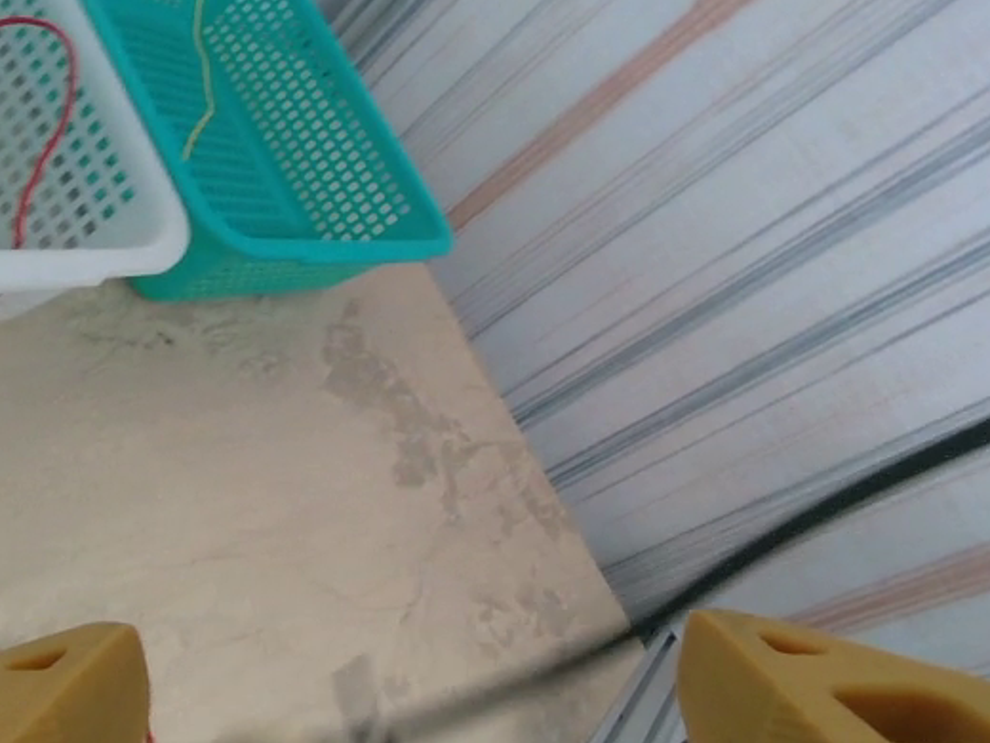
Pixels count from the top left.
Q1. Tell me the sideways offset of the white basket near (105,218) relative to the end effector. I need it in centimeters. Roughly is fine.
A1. 15 cm to the left

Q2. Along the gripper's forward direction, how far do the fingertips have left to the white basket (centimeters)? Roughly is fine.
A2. 29 cm

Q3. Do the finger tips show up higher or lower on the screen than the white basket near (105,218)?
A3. lower

